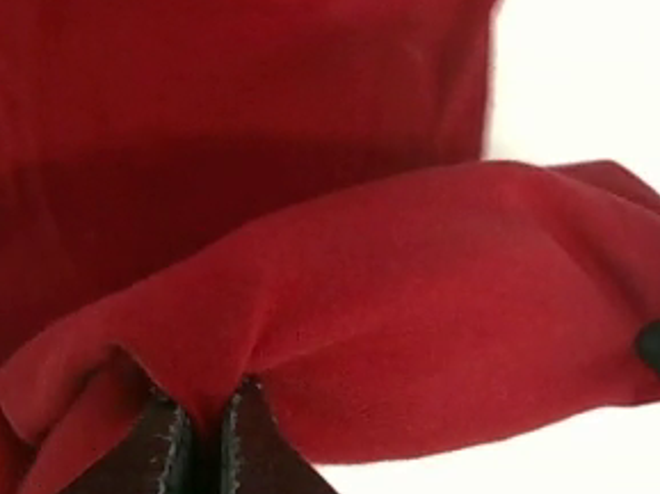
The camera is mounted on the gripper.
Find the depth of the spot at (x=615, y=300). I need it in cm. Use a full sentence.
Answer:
The camera is separated from the spot at (x=615, y=300) by 24.7 cm.
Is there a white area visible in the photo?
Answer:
Yes, there is a white area visible.
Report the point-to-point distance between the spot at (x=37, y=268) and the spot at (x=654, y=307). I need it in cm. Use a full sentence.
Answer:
The distance from the spot at (x=37, y=268) to the spot at (x=654, y=307) is 17.2 cm.
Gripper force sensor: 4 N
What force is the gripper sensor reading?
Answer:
The gripper force sensor reads 4 N.
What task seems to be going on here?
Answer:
Handling or folding red fabric
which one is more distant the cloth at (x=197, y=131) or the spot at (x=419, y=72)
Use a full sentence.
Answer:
Between the cloth at (x=197, y=131) and the spot at (x=419, y=72), the one lying at greater depth is the spot at (x=419, y=72).
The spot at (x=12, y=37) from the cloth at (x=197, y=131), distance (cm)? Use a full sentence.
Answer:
The spot at (x=12, y=37) and the cloth at (x=197, y=131) sit about 6.4 cm from each other.
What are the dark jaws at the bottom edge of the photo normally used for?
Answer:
Gripping and holding things
